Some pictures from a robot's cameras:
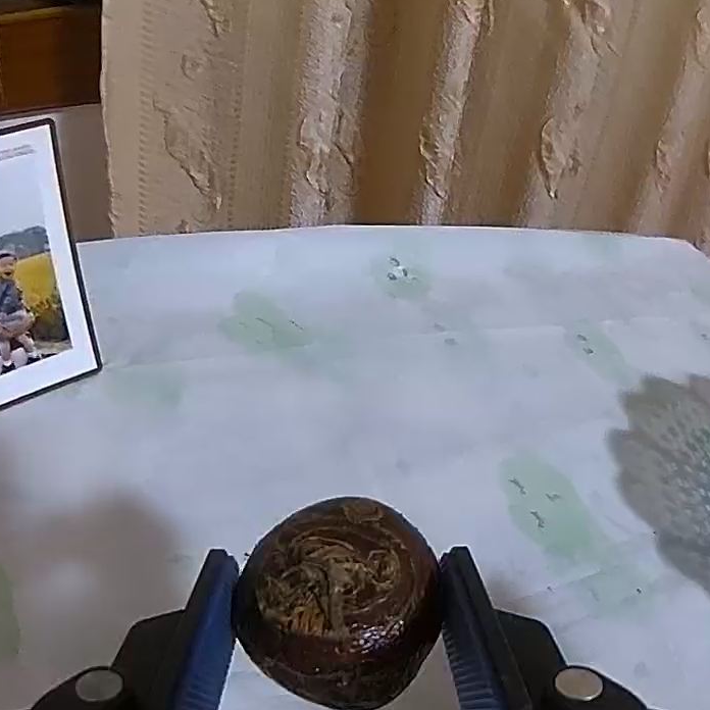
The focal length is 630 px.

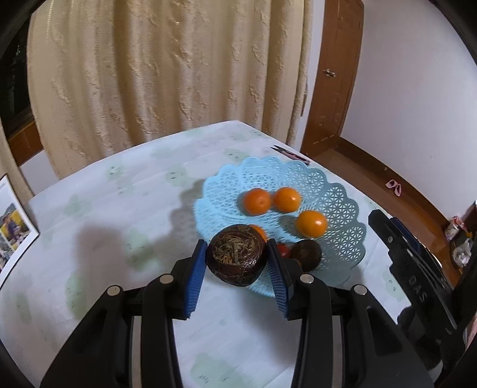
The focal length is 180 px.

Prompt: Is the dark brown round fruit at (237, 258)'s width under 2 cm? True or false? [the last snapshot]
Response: False.

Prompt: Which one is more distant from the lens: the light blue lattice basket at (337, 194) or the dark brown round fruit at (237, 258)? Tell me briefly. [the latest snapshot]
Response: The light blue lattice basket.

